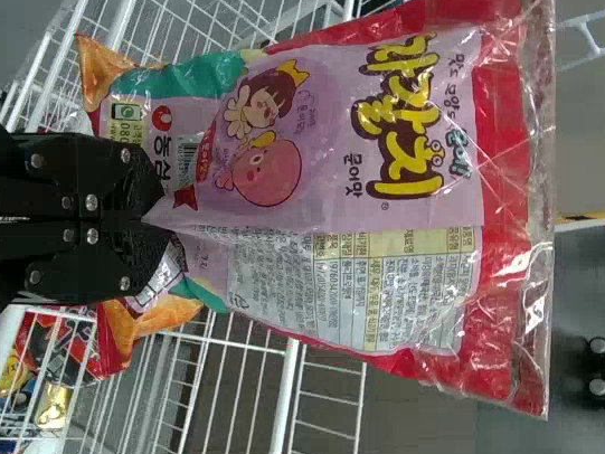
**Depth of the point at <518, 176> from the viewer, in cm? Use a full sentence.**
Looking through the camera, the point at <518, 176> is about 14.4 cm away.

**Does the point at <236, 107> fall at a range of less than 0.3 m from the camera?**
Yes.

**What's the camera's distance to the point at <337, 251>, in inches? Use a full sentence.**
The depth of the point at <337, 251> is 5.6 in.

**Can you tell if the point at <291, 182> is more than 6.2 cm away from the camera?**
Yes.

